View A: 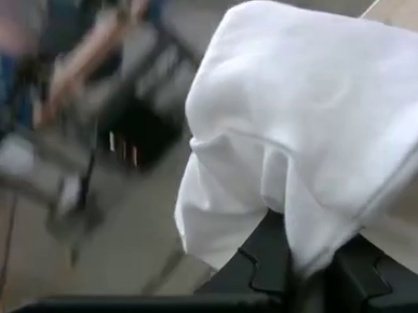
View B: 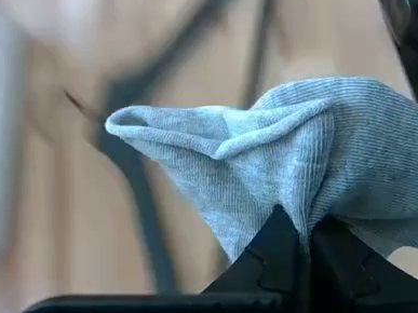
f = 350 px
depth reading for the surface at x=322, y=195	9 cm
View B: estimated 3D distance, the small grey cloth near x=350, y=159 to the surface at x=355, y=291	4 cm
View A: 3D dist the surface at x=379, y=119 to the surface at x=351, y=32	3 cm
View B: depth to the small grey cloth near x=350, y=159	9 cm
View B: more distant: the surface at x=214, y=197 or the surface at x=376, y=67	The surface at x=376, y=67
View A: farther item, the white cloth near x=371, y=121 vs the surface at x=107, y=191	The surface at x=107, y=191
